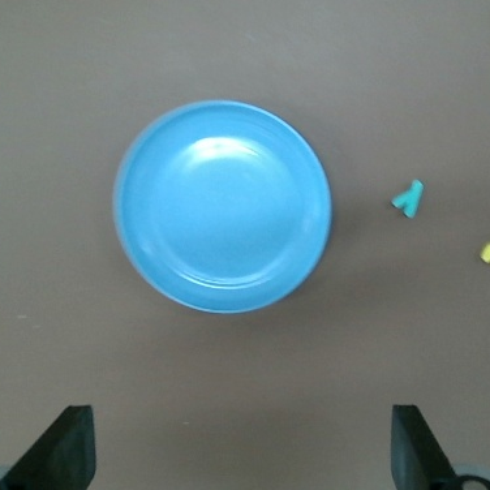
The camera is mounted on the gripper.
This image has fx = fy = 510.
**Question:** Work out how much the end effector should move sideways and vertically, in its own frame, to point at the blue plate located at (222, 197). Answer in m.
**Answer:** left by 0.042 m, then up by 0.061 m

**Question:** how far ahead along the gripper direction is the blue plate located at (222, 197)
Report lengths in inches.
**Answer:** approx. 12.7 in

